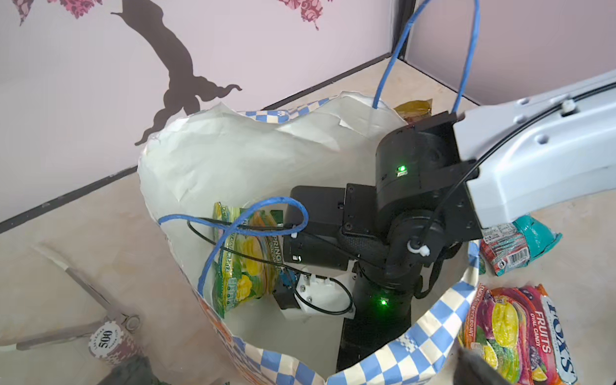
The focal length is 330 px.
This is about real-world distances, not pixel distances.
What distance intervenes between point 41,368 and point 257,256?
0.320 metres

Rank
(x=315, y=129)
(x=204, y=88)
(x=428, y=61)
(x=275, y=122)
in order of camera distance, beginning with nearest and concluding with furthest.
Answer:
(x=275, y=122) → (x=315, y=129) → (x=204, y=88) → (x=428, y=61)

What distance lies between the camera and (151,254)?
53.9cm

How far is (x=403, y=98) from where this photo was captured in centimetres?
79.4

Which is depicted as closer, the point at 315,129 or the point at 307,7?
the point at 315,129

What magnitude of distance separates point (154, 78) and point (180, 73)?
51 millimetres

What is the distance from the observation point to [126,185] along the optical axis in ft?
2.082

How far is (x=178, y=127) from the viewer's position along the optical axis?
327 millimetres

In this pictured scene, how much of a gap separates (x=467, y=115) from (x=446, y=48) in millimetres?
731

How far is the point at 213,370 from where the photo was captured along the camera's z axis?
43.1cm

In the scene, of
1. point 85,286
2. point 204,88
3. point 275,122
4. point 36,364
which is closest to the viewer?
point 275,122

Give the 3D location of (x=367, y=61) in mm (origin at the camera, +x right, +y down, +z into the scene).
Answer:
(171, -354, 954)

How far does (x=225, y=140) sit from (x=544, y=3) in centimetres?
67.8

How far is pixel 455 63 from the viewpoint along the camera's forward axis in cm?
85.8

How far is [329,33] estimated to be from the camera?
0.819 metres

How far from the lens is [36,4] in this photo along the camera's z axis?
1.513 feet

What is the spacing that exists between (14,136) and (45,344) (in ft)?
1.064

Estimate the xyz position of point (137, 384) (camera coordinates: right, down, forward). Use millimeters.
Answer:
(-46, 49, 88)

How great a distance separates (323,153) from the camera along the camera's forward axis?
44.0 centimetres

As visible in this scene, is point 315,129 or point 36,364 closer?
point 315,129

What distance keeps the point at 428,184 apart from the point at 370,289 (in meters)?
0.132

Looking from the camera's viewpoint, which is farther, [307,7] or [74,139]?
[307,7]

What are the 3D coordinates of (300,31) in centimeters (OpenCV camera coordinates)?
(-1.8, -35.3, 76.4)
